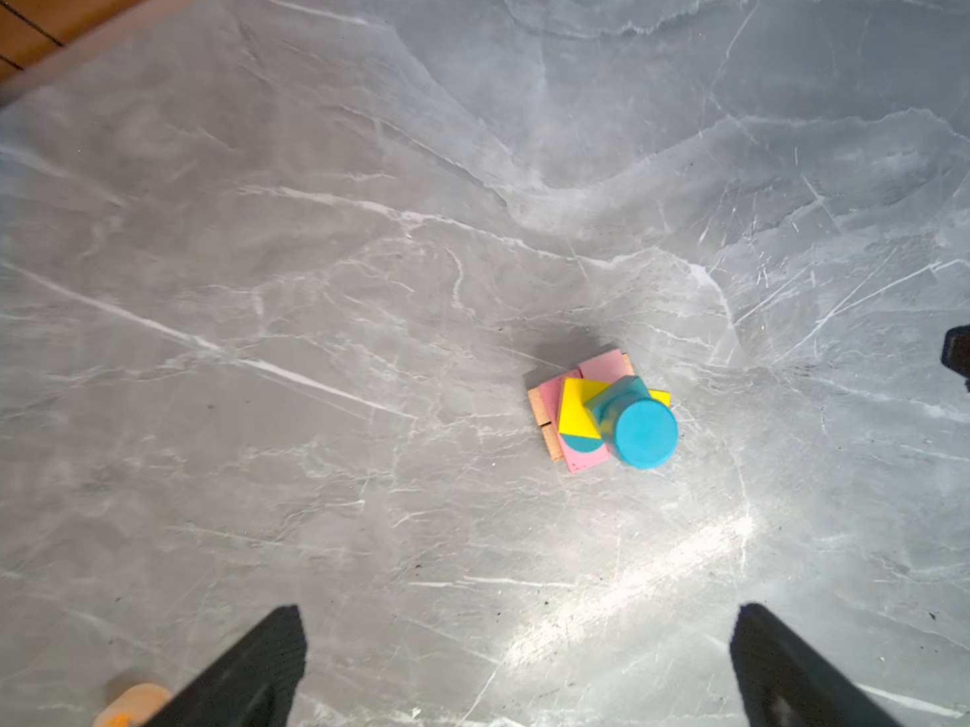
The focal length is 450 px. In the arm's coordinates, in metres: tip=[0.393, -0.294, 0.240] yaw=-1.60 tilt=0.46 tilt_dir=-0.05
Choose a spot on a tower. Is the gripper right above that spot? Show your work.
Tower: at (603, 413)
Spot straight below the gripper: (511, 449)
Gap right in the picture ≈ 0.049 m
Gap up in the picture ≈ 0.032 m
Picture right, in the arm's axes = (cos(yaw), sin(yaw)) = (cos(-1.60), sin(-1.60)) = (-0.029, -1.000)
Picture up, in the arm's axes = (-sin(yaw), cos(yaw)) = (1.000, -0.029)
Move = gap right × picture right + gap up × picture up = 0.049 × (-0.029, -1.000) + 0.032 × (1.000, -0.029) = (0.031, -0.050) m
Target = tip + move = (0.393, -0.294) + (0.031, -0.050) = (0.424, -0.344) m
Distance to move = √(0.031² + (-0.050)²) = 0.059 m
Lined up (within 0.02 m)? 0.059 ≥ 0.02, so no
